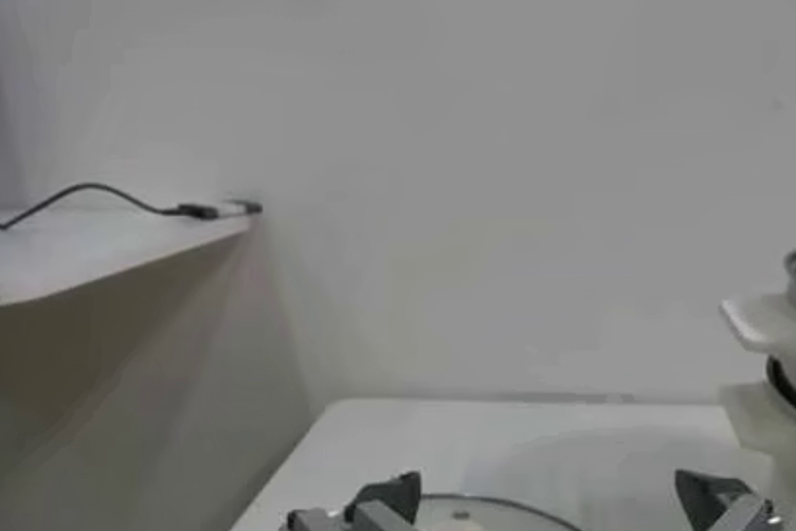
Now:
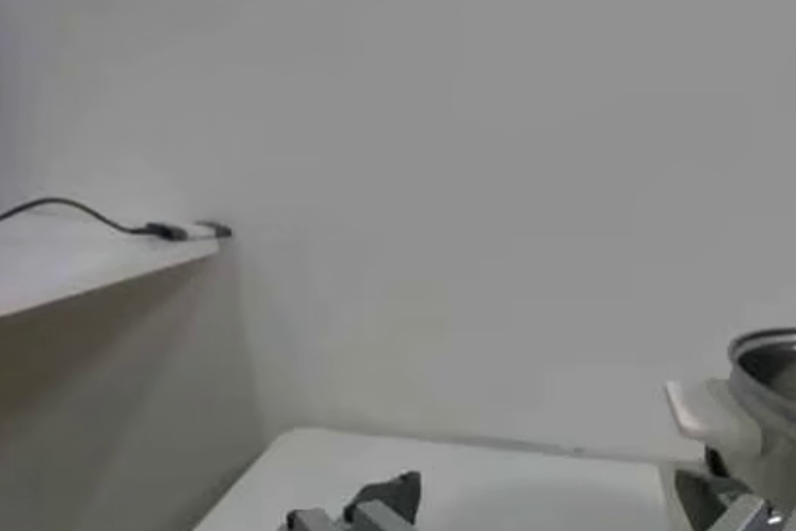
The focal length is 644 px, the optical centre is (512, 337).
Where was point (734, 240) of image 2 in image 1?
[772, 163]
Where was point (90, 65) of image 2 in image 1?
[105, 51]
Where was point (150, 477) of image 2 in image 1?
[206, 458]
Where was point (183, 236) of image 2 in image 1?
[215, 214]
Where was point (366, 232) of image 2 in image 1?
[393, 193]
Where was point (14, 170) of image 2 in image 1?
[44, 166]
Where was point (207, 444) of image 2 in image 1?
[257, 421]
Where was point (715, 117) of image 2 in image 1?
[743, 35]
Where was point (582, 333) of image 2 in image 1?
[621, 276]
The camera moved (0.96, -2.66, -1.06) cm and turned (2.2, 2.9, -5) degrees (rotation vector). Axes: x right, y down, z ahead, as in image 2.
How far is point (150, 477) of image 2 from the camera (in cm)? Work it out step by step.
In image 1: (206, 458)
Lens distortion: small
Without the rotation = (206, 458) rotated by (-2.2, -2.9, 5) degrees = (152, 458)
Shift in y = 458 - 477 = -19 px
Pixels from centre = 458 - 337 = 121 px
Depth = (focal length × move down - pixels from centre × move ahead) / shift = (644 × (-2.66) - 121 × (-1.06)) / (-19) = (-1713.04 - (-128.26)) / (-19) = -1584.78 / (-19) = 83.4 cm
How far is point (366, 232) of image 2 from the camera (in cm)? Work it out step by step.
In image 1: (393, 193)
Lens distortion: small
Without the rotation = (393, 193) rotated by (-2.2, -2.9, 5) degrees = (372, 206)
Shift in y = 206 - 232 = -26 px
Pixels from centre = 206 - 337 = -131 px
Depth = (focal length × move down - pixels from centre × move ahead) / shift = (644 × (-2.66) - (-131) × (-1.06)) / (-26) = (-1713.04 - 138.86) / (-26) = -1851.9 / (-26) = 71.2 cm
